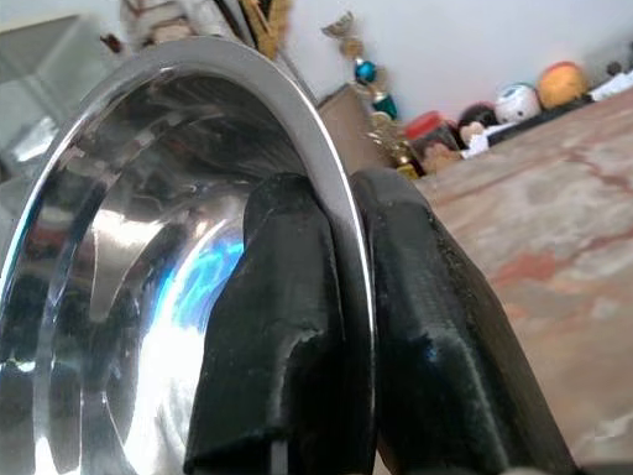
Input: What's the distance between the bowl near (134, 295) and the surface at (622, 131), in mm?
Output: 578 millimetres.
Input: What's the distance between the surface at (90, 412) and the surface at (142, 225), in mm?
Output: 63 millimetres.
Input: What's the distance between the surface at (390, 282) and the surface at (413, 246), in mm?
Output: 6 millimetres.
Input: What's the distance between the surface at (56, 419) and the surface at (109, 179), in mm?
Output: 79 millimetres.
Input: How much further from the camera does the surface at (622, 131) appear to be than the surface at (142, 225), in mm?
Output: 387 millimetres.
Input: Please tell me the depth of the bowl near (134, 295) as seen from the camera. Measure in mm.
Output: 167 millimetres.
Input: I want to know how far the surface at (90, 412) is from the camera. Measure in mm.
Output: 163 millimetres.
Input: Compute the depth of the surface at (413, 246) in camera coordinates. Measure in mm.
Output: 64 millimetres.
